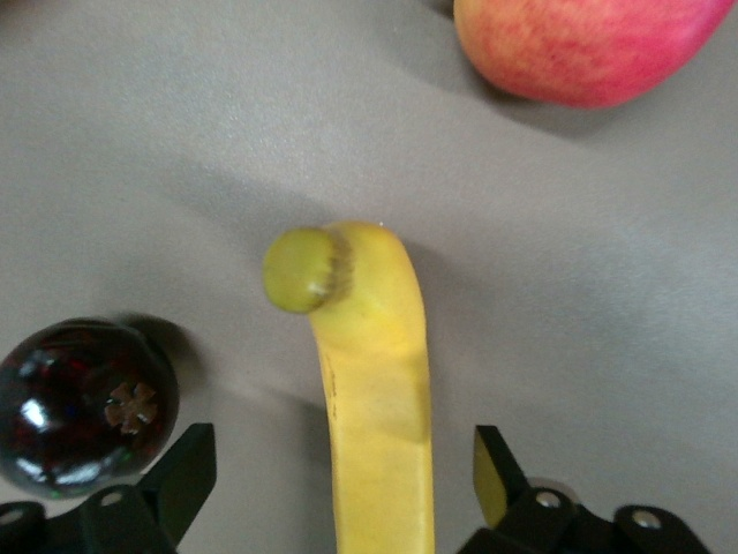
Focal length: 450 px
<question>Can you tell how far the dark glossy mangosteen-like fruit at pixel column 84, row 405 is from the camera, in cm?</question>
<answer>about 14.0 cm</answer>
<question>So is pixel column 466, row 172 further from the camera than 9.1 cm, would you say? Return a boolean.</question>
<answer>true</answer>
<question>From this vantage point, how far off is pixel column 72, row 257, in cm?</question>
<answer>about 18.4 cm</answer>
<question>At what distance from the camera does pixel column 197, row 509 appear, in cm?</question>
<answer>about 13.7 cm</answer>
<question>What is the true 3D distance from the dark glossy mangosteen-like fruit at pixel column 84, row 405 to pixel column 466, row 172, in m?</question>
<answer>about 0.155 m</answer>
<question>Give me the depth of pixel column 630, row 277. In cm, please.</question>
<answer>about 17.8 cm</answer>
